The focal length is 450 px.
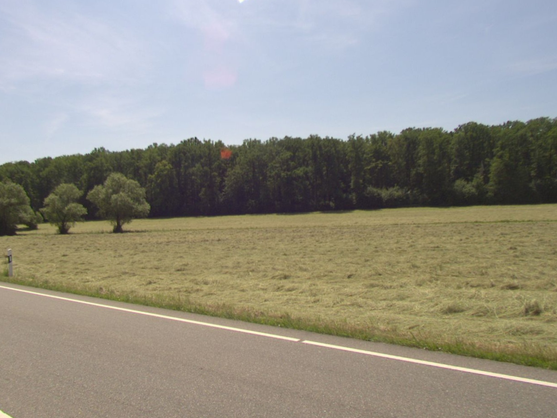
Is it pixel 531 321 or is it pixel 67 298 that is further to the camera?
pixel 531 321

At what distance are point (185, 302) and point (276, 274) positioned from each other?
7382mm

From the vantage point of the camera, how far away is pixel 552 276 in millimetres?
16161

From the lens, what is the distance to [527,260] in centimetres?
2311

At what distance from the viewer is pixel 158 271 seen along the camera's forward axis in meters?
26.7

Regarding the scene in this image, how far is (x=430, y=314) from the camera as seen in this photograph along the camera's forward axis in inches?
502

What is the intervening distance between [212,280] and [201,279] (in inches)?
38.0

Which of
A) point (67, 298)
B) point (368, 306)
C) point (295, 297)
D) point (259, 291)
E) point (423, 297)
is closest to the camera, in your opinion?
point (67, 298)

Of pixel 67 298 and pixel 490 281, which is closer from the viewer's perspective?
pixel 67 298

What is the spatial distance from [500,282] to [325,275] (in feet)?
22.5

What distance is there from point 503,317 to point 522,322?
0.67m

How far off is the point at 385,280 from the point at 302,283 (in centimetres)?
340

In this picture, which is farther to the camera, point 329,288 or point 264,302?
point 329,288

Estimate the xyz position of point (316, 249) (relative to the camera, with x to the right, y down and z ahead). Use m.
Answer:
(3.17, 3.42, 39.11)

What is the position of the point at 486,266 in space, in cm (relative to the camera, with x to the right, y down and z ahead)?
(914, 251, 2103)

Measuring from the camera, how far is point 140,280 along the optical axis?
74.9 ft

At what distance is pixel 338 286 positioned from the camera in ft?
59.4

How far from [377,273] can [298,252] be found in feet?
54.8

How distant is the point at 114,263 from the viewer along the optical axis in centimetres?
3481

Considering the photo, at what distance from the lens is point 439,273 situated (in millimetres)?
20022

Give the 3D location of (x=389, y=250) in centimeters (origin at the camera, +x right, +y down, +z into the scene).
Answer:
(797, 295, 3379)

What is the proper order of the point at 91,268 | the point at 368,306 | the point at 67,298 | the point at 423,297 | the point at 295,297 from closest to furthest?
the point at 67,298
the point at 368,306
the point at 423,297
the point at 295,297
the point at 91,268

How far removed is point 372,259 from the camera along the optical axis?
26729mm
